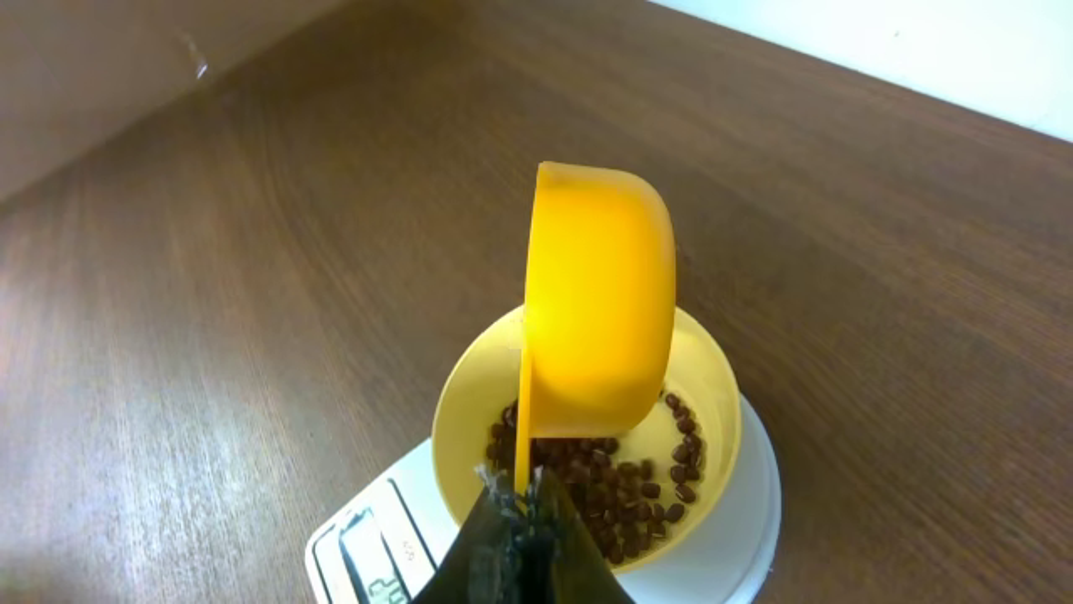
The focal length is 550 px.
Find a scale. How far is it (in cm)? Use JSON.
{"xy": [378, 547], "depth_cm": 26.7}
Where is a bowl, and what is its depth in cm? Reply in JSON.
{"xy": [478, 393], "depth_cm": 24.3}
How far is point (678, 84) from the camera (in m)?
0.457
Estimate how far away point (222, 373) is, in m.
0.402
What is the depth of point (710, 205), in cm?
36.6
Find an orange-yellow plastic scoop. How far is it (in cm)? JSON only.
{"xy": [601, 237], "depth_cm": 10.4}
